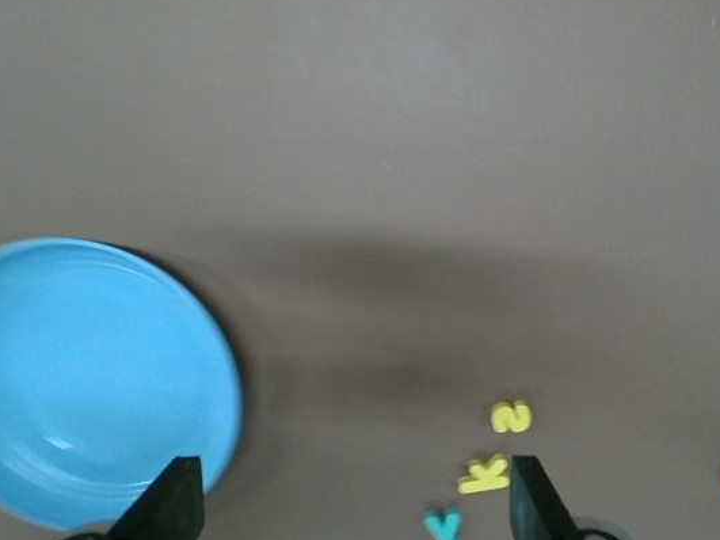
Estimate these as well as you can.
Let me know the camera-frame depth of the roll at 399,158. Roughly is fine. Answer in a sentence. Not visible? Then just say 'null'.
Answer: null
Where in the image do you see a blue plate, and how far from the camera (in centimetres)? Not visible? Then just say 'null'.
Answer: 75,372, 36 centimetres
